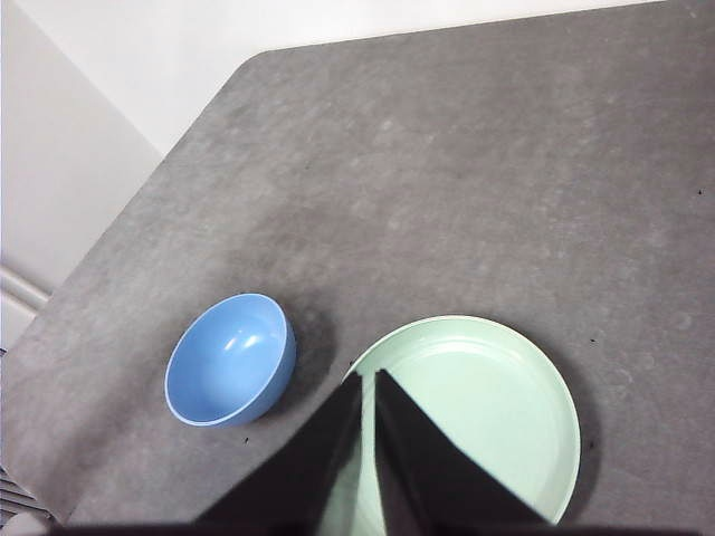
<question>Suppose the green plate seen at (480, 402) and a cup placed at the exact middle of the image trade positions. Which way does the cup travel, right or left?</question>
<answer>right</answer>
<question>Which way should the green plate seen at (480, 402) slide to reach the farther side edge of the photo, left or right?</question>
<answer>left</answer>
